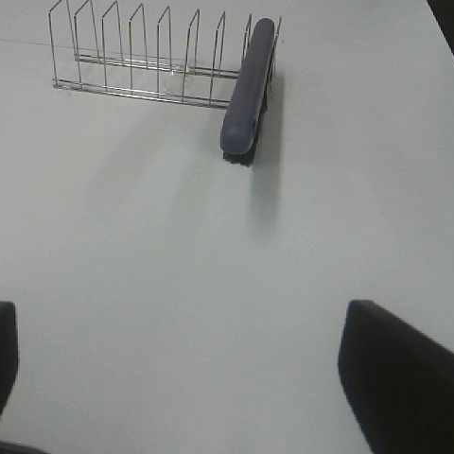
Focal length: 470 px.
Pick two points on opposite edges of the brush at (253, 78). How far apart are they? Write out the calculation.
Physical span ≈ 19.8 cm
Edge pixels: (232, 163), (268, 18)
Span in pixels = √((268 - 232)² + (163 - 18)²) = 149 px
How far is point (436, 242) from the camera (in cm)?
48.8
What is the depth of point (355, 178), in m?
0.55
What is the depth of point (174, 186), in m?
0.54
